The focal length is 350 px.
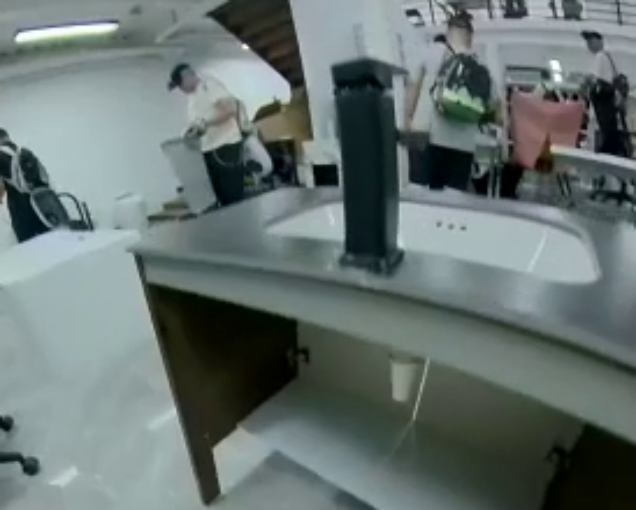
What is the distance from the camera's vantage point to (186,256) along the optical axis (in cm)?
47.4

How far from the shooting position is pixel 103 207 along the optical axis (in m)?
4.320

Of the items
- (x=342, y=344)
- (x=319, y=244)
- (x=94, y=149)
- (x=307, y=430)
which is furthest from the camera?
(x=94, y=149)

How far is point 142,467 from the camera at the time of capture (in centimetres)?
87.5

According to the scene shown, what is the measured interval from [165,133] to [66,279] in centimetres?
435.1

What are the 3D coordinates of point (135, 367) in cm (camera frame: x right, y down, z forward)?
(-82.8, 50.0, 142.0)

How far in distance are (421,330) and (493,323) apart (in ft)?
0.213

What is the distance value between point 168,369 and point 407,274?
51.6 centimetres

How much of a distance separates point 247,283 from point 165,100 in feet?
18.226

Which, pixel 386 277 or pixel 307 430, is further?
pixel 307 430

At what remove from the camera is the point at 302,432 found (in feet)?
2.725

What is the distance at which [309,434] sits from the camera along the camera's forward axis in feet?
2.704

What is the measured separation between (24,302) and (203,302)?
1086mm

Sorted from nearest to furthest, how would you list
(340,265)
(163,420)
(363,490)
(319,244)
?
1. (340,265)
2. (319,244)
3. (363,490)
4. (163,420)

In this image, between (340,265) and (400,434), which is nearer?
(340,265)

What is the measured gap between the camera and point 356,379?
953 millimetres

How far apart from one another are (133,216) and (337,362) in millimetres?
4211

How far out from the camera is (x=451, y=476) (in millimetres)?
734

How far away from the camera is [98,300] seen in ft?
4.735

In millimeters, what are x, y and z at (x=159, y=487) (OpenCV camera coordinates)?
(-434, 687, 807)

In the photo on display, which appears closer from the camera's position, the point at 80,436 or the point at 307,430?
the point at 307,430

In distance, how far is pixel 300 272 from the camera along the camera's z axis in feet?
1.265

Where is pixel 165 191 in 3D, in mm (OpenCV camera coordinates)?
(-2182, -1060, 5115)
